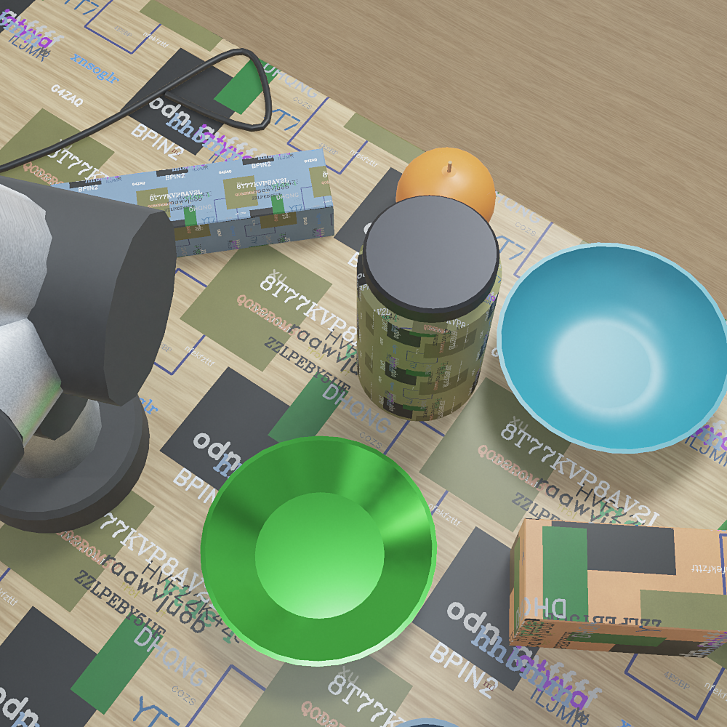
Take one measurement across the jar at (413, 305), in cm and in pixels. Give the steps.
Physical size ≈ 8.0 cm
Edge pixels: (356, 292), (491, 323)
Size in the image = √((491 − 356)² + (323 − 292)²) = 139 px
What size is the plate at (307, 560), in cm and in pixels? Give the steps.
Physical size ≈ 14.3 cm
Edge pixels: (235, 633), (401, 468)
Size in the image = √((401 − 235)² + (633 − 468)²) = 234 px
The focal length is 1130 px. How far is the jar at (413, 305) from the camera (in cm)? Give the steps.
Distance = focal length × physical size / size in the image = 1130 × 8.0 / 139 = 65.0 cm
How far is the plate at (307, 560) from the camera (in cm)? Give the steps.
Distance = focal length × physical size / size in the image = 1130 × 14.3 / 234 = 69.1 cm
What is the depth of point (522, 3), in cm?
177.1
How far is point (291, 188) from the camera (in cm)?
78.0
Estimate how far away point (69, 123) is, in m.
0.851
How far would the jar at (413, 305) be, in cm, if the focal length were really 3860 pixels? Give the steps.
Distance = focal length × physical size / size in the image = 3860 × 8.0 / 139 = 222.2 cm
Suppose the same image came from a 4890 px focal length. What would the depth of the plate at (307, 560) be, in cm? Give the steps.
Distance = focal length × physical size / size in the image = 4890 × 14.3 / 234 = 298.8 cm
